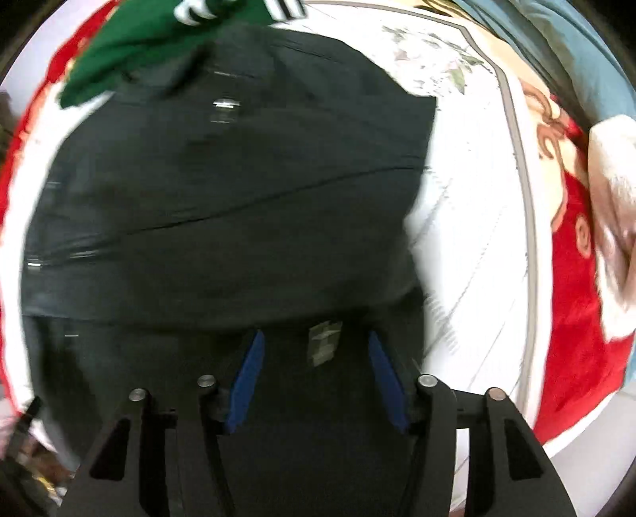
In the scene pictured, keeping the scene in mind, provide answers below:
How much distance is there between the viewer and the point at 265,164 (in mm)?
125

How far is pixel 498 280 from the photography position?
0.149m

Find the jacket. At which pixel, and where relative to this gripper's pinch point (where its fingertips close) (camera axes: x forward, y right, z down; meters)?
(223, 191), offset (-0.009, -0.051, -0.078)

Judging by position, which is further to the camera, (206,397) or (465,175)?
(465,175)

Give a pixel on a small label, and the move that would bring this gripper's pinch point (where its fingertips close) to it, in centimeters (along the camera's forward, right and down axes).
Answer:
(324,344), offset (-1.0, 0.2, 0.1)

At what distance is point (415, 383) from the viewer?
7.1 cm

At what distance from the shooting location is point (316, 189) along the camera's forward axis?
0.127 m

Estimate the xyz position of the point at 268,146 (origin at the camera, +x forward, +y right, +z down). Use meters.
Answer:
(0.126, -0.028, -0.069)

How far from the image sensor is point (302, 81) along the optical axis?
0.457ft

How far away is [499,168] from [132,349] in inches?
11.43

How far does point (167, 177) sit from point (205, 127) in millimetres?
39

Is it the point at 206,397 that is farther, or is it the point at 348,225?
the point at 348,225

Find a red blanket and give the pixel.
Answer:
(576,310)

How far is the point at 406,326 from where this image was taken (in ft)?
0.416

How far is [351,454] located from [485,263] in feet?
0.502

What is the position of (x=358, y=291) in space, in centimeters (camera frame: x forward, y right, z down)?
(12.2, 2.1, 1.2)

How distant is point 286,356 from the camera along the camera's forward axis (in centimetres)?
11.6

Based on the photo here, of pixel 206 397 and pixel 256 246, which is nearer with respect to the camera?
pixel 206 397

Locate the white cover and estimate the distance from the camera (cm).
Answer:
[477, 238], 14.9 cm

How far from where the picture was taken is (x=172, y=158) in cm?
11.9
